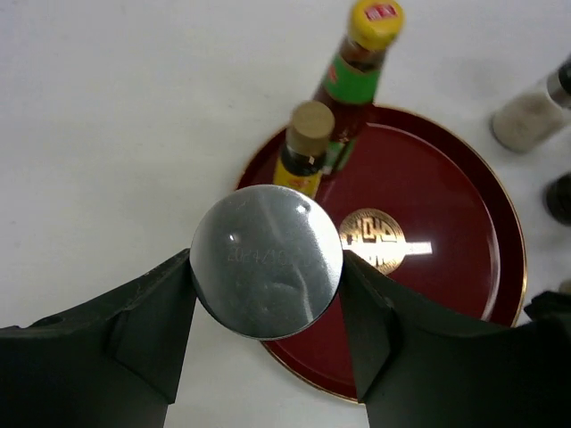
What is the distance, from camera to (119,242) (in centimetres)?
34.7

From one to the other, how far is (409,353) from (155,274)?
0.080 meters

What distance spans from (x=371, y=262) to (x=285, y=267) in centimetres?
25.4

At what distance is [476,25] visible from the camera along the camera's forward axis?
463 mm

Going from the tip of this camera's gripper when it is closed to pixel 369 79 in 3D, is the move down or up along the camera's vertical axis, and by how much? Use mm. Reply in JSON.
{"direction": "up", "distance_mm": 112}

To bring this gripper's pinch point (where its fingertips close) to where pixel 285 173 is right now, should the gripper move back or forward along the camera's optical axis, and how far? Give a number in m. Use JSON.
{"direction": "forward", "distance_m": 0.123}

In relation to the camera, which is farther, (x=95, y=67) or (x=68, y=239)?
(x=95, y=67)

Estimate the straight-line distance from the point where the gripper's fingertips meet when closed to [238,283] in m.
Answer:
0.030

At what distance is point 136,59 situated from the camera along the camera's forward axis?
41.0cm

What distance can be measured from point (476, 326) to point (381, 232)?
31.0cm

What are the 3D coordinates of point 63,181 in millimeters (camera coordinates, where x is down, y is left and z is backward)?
(-39, 225, -361)

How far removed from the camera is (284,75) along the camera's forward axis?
41.8 centimetres

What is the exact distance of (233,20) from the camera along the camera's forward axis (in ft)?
1.432

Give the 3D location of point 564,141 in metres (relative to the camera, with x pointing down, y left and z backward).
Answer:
(-0.095, -0.348, -0.420)

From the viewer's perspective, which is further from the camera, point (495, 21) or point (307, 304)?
point (495, 21)

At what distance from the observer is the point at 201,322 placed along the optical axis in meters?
0.332

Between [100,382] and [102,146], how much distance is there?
1.185 feet

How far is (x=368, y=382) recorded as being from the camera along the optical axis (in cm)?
10.1

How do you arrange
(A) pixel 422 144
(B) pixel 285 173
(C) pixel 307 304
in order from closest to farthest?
(C) pixel 307 304, (B) pixel 285 173, (A) pixel 422 144

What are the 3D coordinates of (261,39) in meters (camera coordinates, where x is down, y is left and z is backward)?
(-0.224, 0.021, -0.431)

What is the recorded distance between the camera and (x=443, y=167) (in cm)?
39.4

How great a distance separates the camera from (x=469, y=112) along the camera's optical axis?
422 mm

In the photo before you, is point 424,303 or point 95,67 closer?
point 424,303

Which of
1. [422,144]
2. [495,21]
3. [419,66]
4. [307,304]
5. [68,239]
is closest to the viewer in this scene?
[307,304]

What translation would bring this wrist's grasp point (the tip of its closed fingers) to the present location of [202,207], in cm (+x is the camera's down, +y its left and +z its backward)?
(-2.9, 7.6, -21.5)

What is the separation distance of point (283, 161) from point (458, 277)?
0.229 m

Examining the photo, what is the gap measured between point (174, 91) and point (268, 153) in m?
0.138
